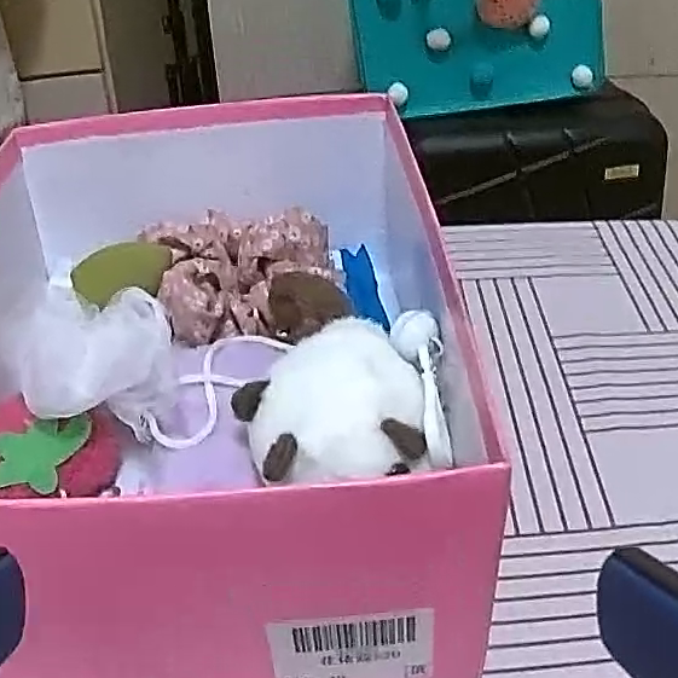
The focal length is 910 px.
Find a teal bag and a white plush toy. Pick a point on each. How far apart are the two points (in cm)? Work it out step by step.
Teal bag: at (475, 11), depth ≈ 96.2 cm
White plush toy: at (341, 410), depth ≈ 30.5 cm
Difference across the image ≈ 44.3 cm
Depth difference = 96.2 − 30.5 = 65.7 cm
Distance = √(difference across the image² + depth difference²) = √(44.3² + 65.7²) = 79.2 cm
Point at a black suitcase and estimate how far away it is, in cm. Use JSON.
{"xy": [583, 158], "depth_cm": 101.1}
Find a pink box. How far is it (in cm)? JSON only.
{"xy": [160, 601], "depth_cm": 24.7}
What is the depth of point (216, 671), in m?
0.27
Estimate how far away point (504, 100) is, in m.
1.02
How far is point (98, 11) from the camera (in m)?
1.22
